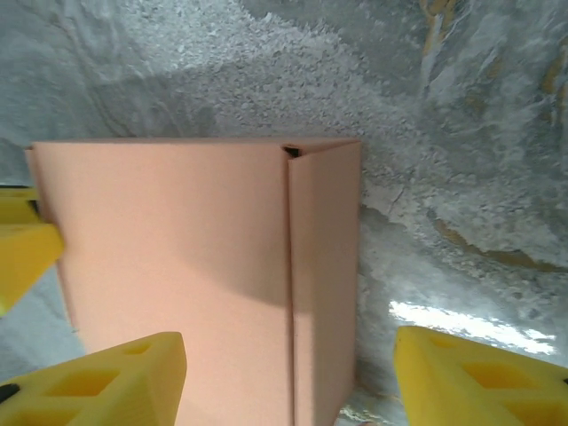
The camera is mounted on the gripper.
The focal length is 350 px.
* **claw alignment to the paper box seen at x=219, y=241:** Left by 0.8 inches, up by 0.7 inches.
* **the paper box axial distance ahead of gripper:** 1.0 inches.
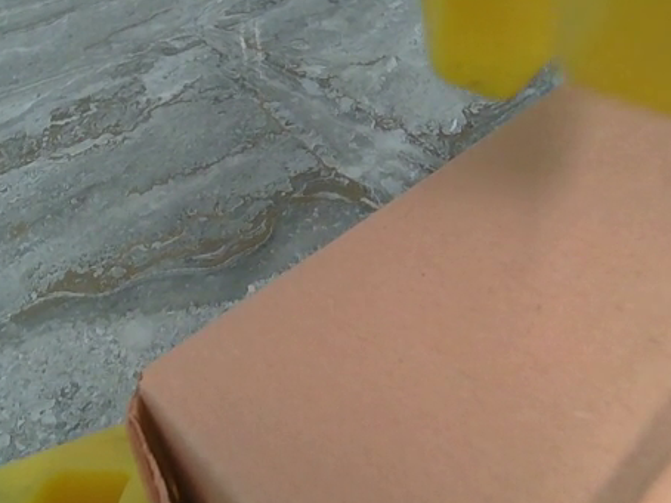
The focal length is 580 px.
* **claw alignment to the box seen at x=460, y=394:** Right by 0.9 inches, up by 0.8 inches.
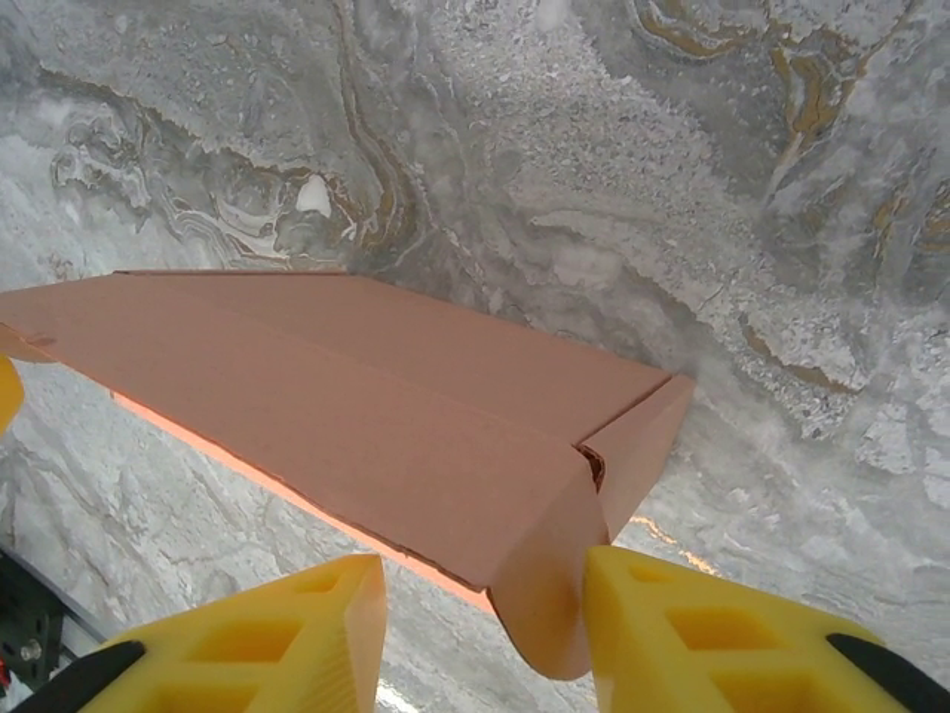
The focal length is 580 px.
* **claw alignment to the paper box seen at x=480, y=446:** Left by 0.0 inches, up by 0.5 inches.
